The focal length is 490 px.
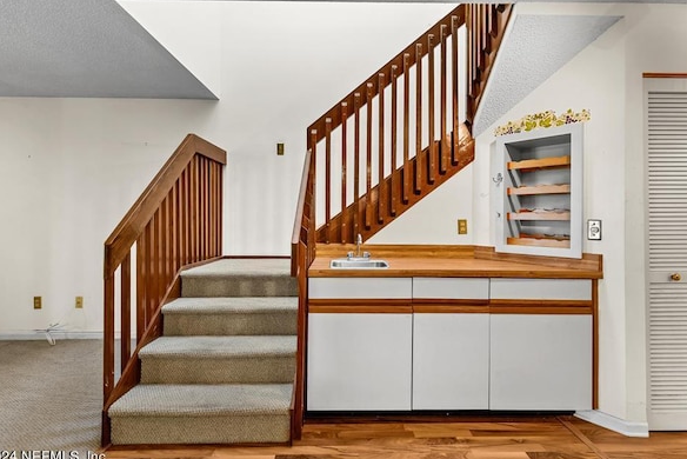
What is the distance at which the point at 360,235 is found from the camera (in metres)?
3.57

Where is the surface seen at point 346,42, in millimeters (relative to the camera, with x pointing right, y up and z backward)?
(28, 1705, -4501)

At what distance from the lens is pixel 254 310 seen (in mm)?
3041

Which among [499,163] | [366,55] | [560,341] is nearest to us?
[560,341]

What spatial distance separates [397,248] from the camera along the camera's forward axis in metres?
3.83

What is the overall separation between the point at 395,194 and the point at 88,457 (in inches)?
102

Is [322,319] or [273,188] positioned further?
[273,188]

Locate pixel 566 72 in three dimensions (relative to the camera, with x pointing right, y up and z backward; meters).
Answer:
(1.33, 0.94, -2.93)

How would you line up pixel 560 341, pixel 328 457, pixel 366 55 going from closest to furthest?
pixel 328 457 < pixel 560 341 < pixel 366 55

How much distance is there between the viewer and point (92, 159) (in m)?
4.51

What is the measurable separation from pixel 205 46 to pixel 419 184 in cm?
210

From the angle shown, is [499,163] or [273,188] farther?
[273,188]

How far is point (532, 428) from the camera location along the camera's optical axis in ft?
8.94

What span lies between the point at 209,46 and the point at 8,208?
7.74 ft

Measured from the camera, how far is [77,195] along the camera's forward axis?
177 inches

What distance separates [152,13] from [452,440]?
3.02m

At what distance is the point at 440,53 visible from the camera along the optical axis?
3981mm

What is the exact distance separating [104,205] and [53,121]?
2.90 feet

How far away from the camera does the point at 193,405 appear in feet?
8.19

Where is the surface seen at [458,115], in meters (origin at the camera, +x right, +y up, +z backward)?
(0.89, 0.89, -3.83)

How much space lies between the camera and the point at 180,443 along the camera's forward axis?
97.6 inches

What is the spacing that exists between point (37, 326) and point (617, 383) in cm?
466

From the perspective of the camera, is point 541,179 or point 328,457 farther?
point 541,179
